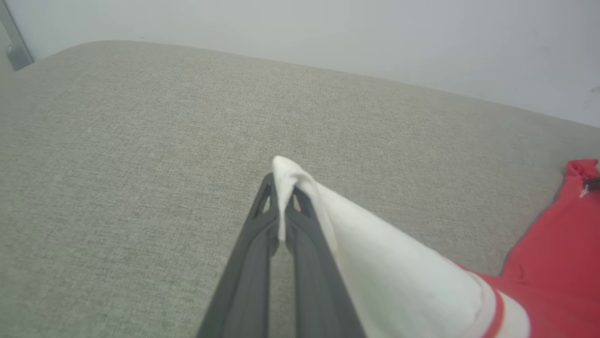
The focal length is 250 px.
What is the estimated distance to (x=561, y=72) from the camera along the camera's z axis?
561mm

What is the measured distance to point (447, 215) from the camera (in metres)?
0.199

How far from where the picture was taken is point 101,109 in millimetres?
226

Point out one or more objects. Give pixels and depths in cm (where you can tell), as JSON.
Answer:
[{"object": "white sleeve", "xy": [352, 240]}, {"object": "pale wall", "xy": [322, 24], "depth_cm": 52.1}]

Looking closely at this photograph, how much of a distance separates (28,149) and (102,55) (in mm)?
202

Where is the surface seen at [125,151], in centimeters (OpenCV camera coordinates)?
(-14.3, -1.4, 19.4)

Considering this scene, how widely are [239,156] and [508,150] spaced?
0.989 feet

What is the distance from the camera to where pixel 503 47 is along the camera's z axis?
53.4cm

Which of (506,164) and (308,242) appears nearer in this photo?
(308,242)

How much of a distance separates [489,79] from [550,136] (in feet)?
1.055

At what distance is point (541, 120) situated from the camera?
0.374 m

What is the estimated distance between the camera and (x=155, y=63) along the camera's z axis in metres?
0.315

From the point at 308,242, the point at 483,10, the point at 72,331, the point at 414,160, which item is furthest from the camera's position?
the point at 483,10

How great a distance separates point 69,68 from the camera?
28.3 cm

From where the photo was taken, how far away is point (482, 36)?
20.60 inches

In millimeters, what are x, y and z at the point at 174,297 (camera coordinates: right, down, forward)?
(-70, 71, 134)

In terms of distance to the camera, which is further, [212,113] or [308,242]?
[212,113]

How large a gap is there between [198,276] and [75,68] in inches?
12.77
